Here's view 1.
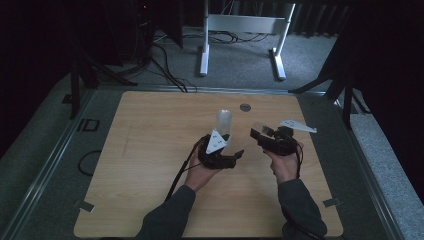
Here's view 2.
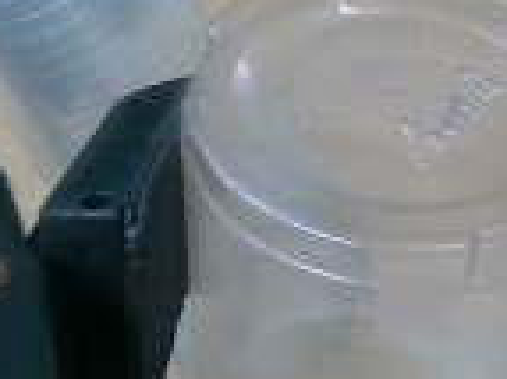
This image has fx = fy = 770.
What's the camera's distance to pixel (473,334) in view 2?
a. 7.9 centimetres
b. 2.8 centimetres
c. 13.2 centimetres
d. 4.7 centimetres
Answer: a. 7.9 centimetres
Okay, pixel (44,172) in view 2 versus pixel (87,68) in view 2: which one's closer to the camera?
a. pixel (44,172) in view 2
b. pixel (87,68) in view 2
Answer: b. pixel (87,68) in view 2
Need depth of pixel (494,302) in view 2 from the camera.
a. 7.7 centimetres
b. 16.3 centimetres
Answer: a. 7.7 centimetres
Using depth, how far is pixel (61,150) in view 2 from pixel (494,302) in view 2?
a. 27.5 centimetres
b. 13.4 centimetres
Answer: b. 13.4 centimetres
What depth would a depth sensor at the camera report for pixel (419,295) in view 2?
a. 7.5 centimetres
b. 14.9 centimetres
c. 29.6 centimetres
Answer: a. 7.5 centimetres
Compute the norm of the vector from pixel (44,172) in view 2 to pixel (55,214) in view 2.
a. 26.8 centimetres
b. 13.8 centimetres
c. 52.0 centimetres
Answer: b. 13.8 centimetres
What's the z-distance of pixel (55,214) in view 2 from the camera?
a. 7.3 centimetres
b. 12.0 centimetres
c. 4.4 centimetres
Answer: a. 7.3 centimetres
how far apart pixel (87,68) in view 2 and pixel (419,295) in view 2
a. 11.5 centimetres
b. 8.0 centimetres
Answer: a. 11.5 centimetres
